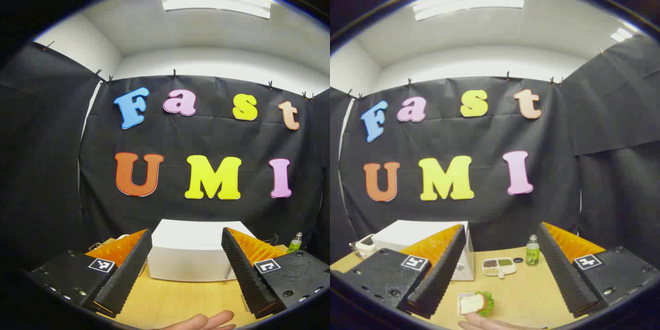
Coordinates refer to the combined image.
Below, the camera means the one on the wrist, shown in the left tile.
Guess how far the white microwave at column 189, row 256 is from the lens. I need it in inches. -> 14.2 in, roughly.
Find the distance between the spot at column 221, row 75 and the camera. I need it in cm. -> It's roughly 85.1 cm from the lens.
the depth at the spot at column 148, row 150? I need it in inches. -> 33.9 in from the camera.
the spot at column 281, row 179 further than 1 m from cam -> No.
